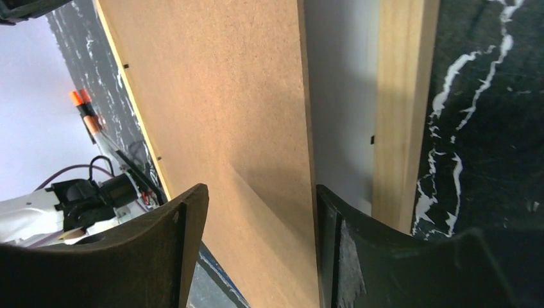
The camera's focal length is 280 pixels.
- if the hand moves 5.1 cm straight ahead, does it still fall short of the white sheet at pixel 340,96
- no
- How far does the white sheet at pixel 340,96 sit to either side of the jaws?
- right 4.3 cm
